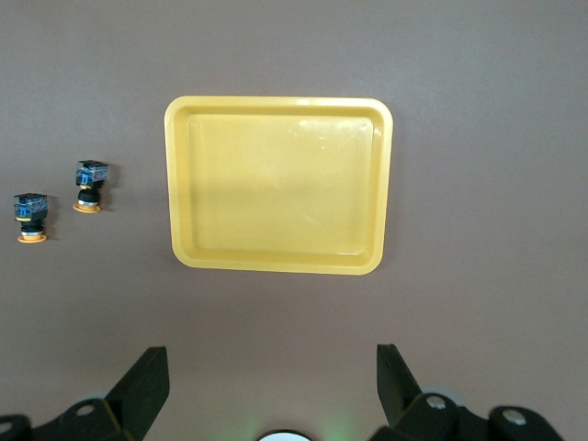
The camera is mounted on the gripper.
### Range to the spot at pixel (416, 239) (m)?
0.560 meters

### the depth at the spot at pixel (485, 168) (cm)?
52.6 centimeters

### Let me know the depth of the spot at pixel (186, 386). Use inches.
26.1 inches

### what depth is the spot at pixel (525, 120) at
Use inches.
19.9 inches

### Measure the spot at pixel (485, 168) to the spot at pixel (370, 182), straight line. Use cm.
17.0 centimeters

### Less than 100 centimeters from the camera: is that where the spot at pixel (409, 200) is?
yes

